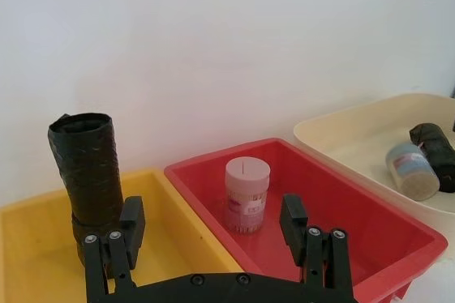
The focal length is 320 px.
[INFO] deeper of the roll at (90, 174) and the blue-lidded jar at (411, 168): the blue-lidded jar
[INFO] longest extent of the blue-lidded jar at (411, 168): 10 cm
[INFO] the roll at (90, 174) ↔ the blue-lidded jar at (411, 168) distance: 46 cm
